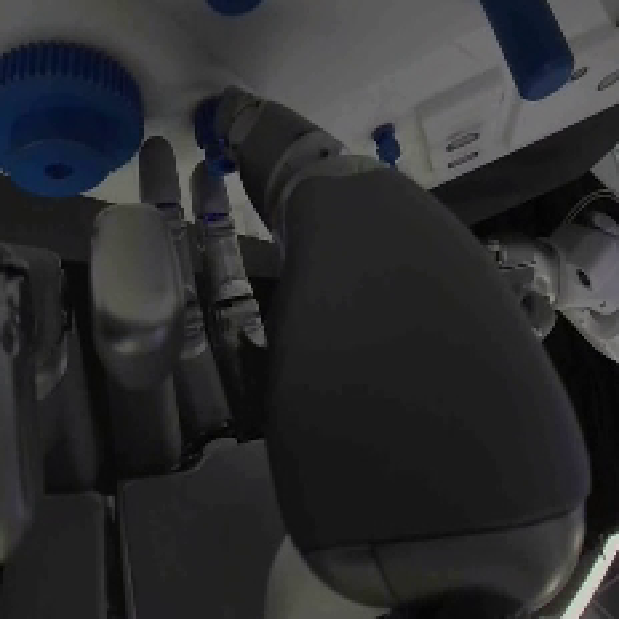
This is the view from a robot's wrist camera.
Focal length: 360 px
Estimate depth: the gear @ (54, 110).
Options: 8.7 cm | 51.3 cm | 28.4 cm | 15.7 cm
8.7 cm
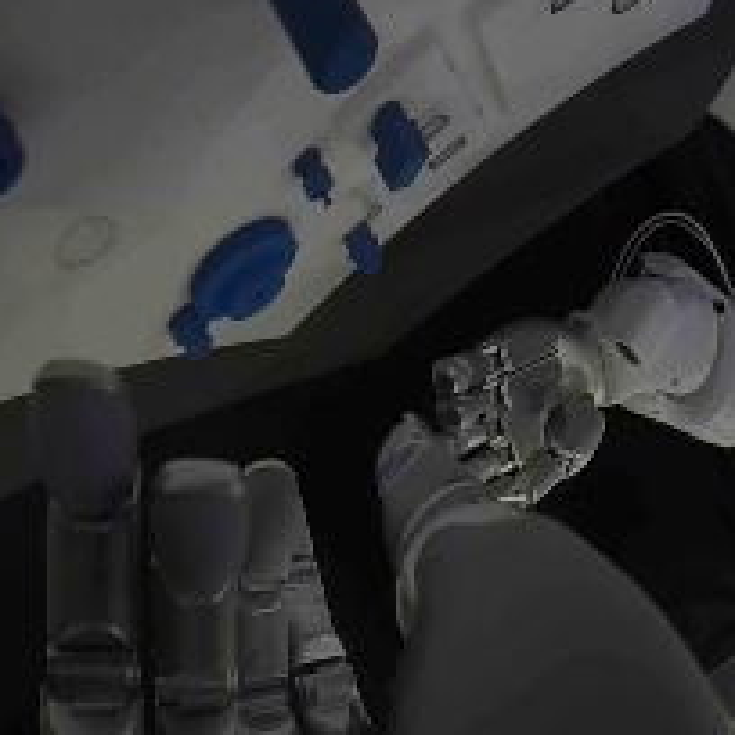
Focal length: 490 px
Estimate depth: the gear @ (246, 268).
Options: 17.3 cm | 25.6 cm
25.6 cm
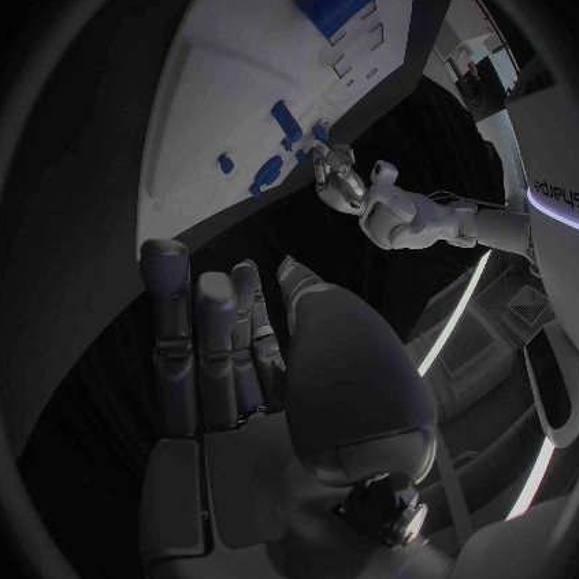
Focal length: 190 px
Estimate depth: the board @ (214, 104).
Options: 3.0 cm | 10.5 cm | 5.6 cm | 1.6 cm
10.5 cm
